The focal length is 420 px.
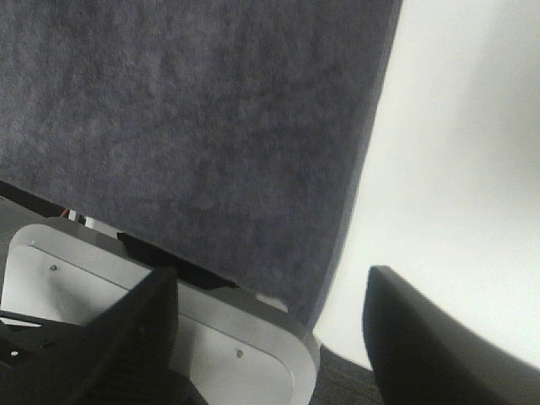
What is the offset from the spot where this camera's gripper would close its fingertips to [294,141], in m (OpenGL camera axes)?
(0.016, 0.064, -0.172)

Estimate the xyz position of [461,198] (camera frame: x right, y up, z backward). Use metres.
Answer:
(0.123, -0.007, -0.274)

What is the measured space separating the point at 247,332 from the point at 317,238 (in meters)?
0.250

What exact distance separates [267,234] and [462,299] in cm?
14.1

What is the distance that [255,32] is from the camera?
282mm

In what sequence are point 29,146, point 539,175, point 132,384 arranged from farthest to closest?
point 29,146
point 539,175
point 132,384

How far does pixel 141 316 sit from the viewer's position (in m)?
0.090

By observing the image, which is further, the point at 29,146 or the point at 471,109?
the point at 29,146

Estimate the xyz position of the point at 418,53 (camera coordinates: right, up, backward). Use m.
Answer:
(0.091, 0.082, -0.260)

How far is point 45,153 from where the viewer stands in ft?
1.136

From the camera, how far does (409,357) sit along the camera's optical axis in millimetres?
90

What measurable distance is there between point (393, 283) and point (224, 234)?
0.744ft

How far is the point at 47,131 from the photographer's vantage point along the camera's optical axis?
13.42 inches

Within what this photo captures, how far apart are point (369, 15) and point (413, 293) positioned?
0.684ft

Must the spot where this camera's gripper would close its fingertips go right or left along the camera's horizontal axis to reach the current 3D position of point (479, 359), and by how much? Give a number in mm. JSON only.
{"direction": "right", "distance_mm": 36}

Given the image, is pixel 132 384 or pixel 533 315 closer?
pixel 132 384

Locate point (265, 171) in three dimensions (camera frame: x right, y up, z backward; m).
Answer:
(-0.003, 0.012, -0.303)

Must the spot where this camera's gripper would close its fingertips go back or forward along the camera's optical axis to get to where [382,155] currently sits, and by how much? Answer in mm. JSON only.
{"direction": "forward", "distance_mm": 159}

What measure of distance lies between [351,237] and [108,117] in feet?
0.668

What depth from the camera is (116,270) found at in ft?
1.891

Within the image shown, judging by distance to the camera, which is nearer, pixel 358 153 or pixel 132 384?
pixel 132 384

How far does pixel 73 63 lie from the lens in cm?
32.2

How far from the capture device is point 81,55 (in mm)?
319

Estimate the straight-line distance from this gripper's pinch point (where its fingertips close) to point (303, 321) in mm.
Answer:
210

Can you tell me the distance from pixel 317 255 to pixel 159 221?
5.05 inches

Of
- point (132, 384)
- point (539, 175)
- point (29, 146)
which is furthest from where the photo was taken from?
point (29, 146)

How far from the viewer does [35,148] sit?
34.8 centimetres
